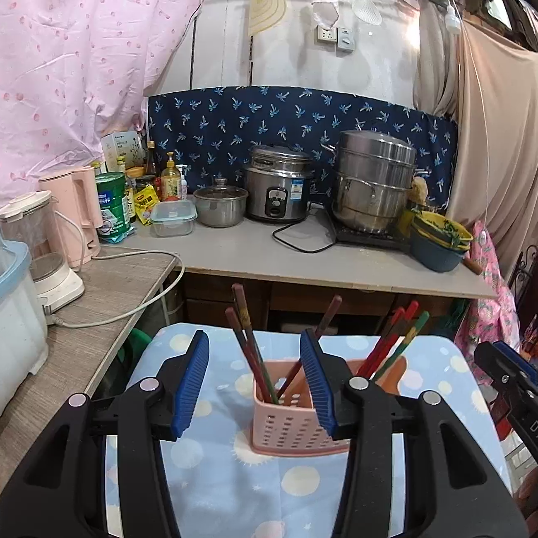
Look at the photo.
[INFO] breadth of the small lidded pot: 17.5 cm
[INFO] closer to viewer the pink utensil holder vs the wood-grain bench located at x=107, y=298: The pink utensil holder
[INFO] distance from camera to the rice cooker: 81.5 cm
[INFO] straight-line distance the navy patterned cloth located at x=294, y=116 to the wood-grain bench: 95.6 cm
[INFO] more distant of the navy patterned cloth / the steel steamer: The navy patterned cloth
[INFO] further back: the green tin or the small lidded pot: The small lidded pot
